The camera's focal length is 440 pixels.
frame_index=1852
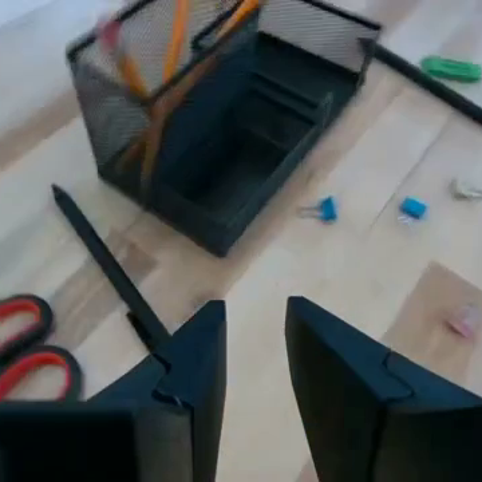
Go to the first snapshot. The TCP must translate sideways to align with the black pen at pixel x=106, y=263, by 3.1 inches to the left.
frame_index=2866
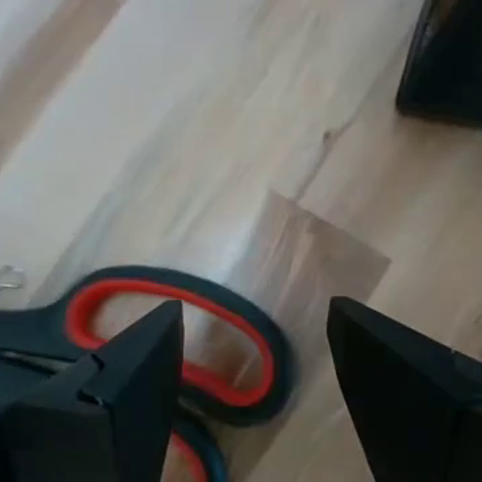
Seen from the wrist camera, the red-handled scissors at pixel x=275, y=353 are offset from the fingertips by 0.2 inches to the right.
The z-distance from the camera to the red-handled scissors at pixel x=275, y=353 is 4.7 inches.
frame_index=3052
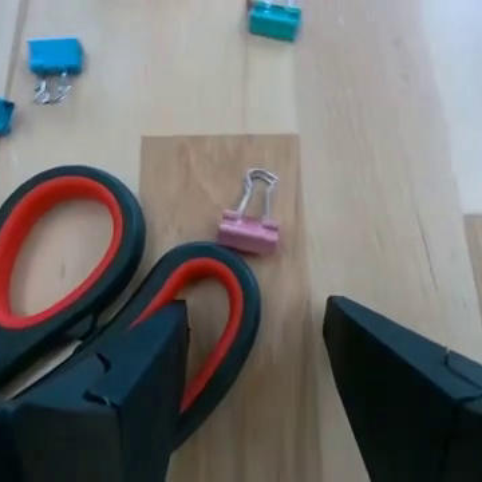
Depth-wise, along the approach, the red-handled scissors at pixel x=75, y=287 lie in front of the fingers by 0.3 inches.
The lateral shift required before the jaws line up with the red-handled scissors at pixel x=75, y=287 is 1.9 inches to the left.
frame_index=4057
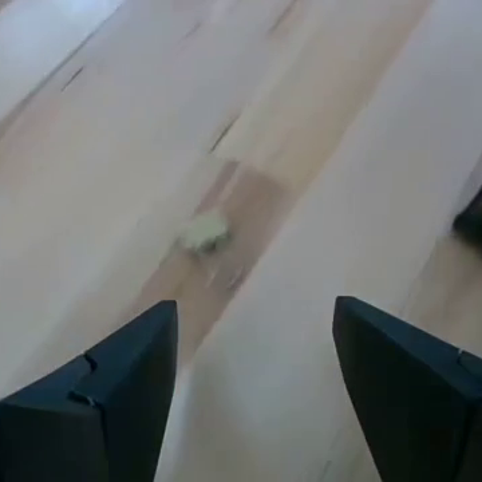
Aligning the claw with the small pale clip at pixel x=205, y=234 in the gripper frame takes 0.6 inches to the left and 0.4 inches up.
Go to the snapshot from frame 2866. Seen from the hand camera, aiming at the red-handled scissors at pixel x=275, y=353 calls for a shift down.
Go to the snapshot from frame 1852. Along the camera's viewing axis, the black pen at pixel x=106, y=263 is 10.3 inches out.
